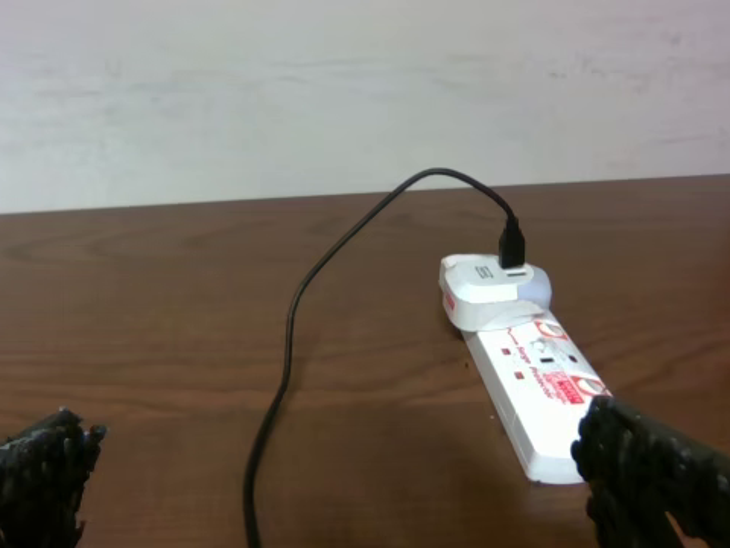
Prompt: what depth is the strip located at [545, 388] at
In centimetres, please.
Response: 29.9 cm.

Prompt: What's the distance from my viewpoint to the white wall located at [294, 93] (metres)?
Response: Close to 0.547 m.

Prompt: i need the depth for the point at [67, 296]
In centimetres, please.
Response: Around 42.6 cm.

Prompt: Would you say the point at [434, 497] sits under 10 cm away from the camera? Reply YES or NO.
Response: NO

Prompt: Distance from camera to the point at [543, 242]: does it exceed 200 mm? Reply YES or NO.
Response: YES

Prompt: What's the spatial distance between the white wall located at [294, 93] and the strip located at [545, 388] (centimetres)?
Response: Close to 41.0 cm.

